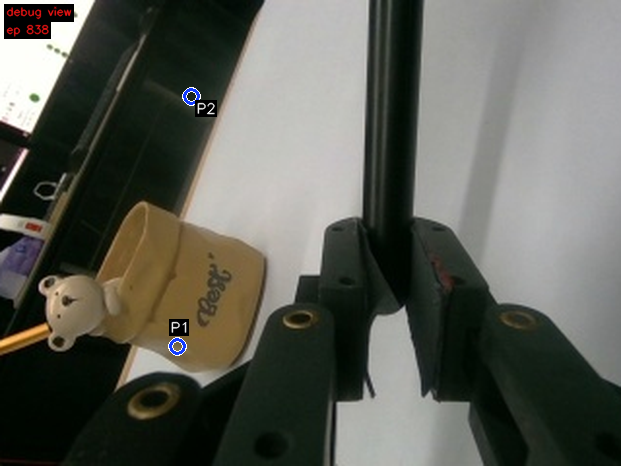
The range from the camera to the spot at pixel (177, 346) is two hundred thirty-two millimetres.
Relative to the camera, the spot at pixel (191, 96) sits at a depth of one thousand eight hundred seven millimetres.
